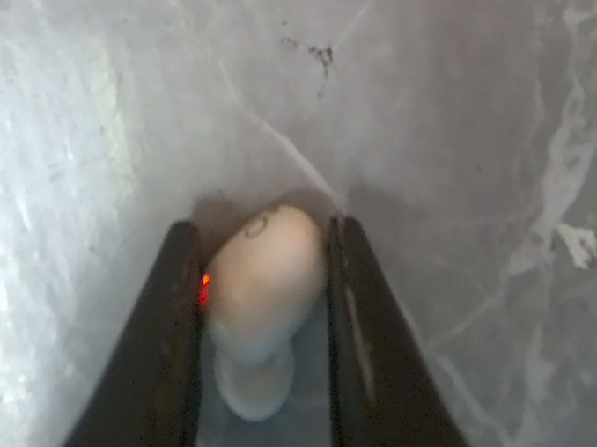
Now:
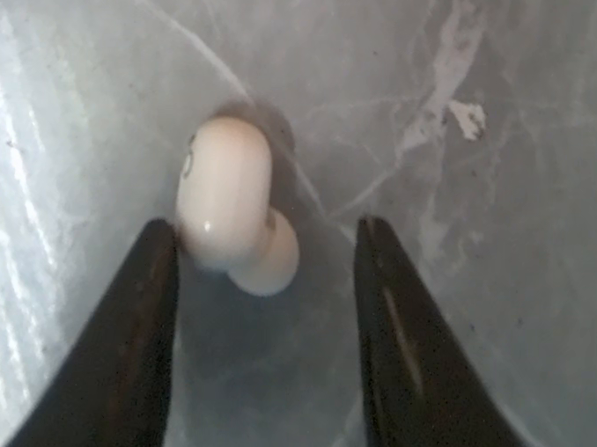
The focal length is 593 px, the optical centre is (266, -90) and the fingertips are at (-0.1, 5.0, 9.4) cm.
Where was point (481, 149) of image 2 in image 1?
[592, 279]
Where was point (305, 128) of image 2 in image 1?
[402, 246]
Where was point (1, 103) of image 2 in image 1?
[84, 204]
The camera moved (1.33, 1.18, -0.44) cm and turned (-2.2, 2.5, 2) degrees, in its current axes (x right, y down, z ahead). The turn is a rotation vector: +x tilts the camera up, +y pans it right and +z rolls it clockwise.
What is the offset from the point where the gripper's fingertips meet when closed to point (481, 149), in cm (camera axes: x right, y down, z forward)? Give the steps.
Match in image 1: (592, 279)
Lens distortion: small
Corrected for the turn = (592, 279) rotated by (2.2, -2.5, -2) degrees = (564, 230)
Disparity in x = 564 - 481 = 83 px
Pixels from centre = 564 - 266 = 298 px
Depth = (focal length × move right - pixels from centre × move ahead) / disparity = (593 × 1.33 - 298 × (-0.44)) / 83 = (788.69 - (-131.12)) / 83 = 919.81 / 83 = 11.1 cm
Right of the camera ≈ 4.0 cm
Down from the camera ≈ 4.2 cm
From the fingertips = (right, down, depth) - fingertips = (4.0, 4.2, 11.1) - (-0.1, 5.0, 9.4) = (4.1, -0.8, 1.7) cm
Is that point where the fingertips would close? no
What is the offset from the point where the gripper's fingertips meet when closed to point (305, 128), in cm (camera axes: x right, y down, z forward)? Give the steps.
Match in image 1: (402, 246)
Lens distortion: small
Corrected for the turn = (402, 246) rotated by (2.2, -2.5, -2) degrees = (383, 209)
Disparity in y = 209 - 128 = 81 px
Pixels from centre = 209 - (-90) = 299 px
Depth = (focal length × move down - pixels from centre × move ahead) / disparity = (593 × 1.18 - 299 × (-0.44)) / 81 = (699.74 - (-131.56)) / 81 = 831.3 / 81 = 10.3 cm
Right of the camera ≈ 0.7 cm
Down from the camera ≈ 3.5 cm
From the fingertips = (right, down, depth) - fingertips = (0.7, 3.5, 10.3) - (-0.1, 5.0, 9.4) = (0.8, -1.5, 0.9) cm
Is that point where the fingertips would close? maybe
